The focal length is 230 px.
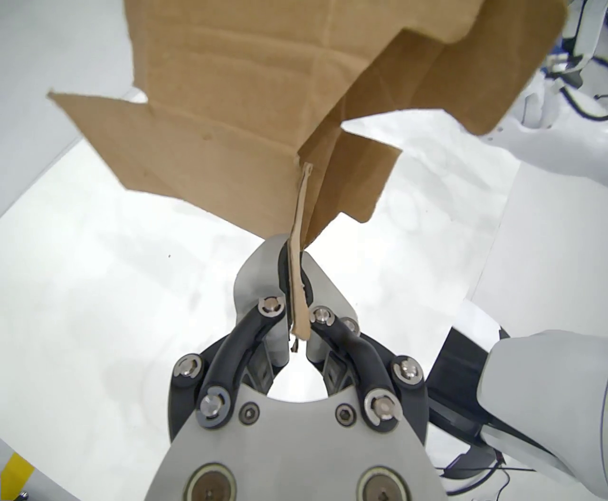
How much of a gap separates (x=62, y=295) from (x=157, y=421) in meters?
0.18

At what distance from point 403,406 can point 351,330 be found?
2.8 centimetres

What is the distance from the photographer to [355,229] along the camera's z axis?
352mm

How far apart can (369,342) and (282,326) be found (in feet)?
0.11

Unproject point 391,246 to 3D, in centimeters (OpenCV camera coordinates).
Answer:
(15.3, -1.5, 36.2)

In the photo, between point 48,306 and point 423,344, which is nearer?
point 48,306

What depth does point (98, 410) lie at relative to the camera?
0.792 ft

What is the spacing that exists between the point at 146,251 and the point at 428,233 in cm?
42.9

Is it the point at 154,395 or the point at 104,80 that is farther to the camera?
the point at 104,80

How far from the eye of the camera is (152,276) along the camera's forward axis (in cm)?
27.7

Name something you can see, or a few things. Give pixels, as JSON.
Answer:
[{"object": "carton", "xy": [266, 109]}]

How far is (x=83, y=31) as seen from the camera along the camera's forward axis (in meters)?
0.97

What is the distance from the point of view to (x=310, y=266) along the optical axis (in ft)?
0.38

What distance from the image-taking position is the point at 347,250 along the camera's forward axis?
1.128 ft

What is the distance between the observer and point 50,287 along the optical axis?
24.7 centimetres

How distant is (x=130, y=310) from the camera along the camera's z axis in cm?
26.5

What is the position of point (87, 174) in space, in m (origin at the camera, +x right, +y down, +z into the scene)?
(-0.265, -0.104, 0.274)
